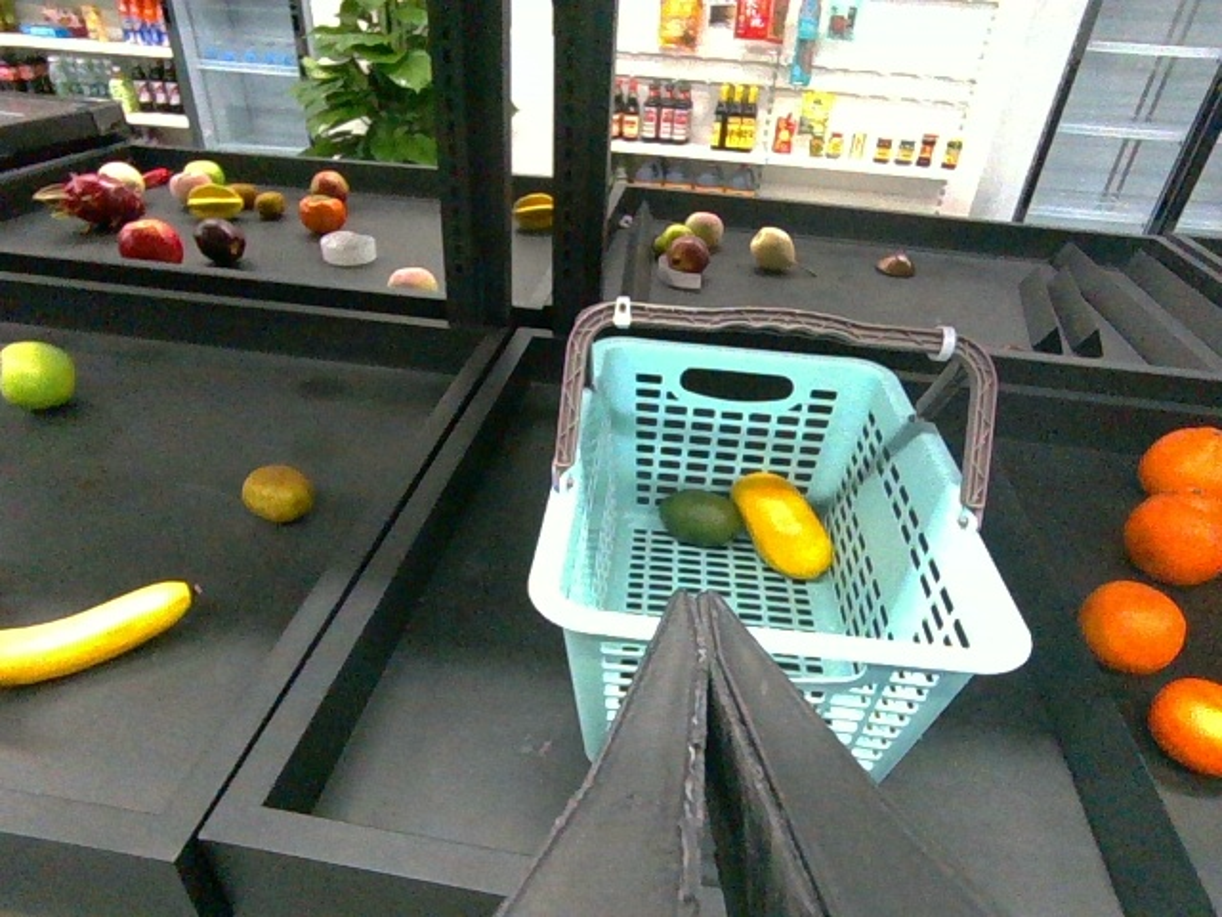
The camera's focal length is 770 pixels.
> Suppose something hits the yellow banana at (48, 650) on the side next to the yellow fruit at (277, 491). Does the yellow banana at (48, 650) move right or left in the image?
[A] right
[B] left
[B]
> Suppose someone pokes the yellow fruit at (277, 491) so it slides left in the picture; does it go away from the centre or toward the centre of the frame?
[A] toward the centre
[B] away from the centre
[B]
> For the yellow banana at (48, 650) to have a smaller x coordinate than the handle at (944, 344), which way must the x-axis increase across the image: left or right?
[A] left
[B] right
[B]
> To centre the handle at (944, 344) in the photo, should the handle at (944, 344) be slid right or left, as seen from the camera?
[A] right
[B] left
[B]
